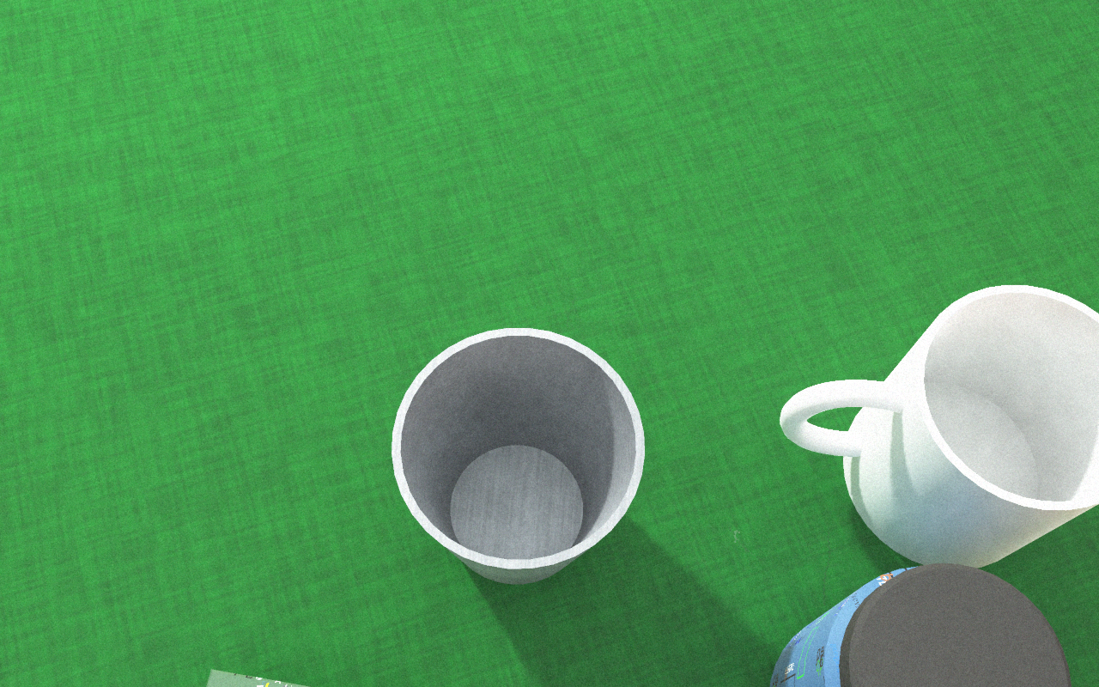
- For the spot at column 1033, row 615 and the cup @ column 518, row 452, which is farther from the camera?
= cup @ column 518, row 452
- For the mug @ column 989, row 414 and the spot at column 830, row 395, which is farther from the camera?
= mug @ column 989, row 414
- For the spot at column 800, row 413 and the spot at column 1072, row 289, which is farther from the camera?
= spot at column 1072, row 289
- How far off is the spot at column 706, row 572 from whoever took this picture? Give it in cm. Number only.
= 45.7
